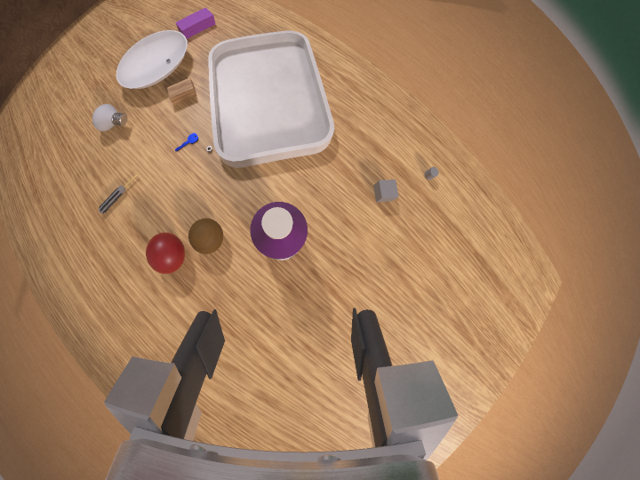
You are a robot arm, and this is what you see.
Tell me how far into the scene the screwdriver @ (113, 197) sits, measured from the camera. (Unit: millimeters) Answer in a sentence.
I'd estimate 386 mm.
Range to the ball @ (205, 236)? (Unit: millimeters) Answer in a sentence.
It's 367 mm away.
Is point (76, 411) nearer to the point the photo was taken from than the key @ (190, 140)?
No
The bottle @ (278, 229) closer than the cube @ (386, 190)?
Yes
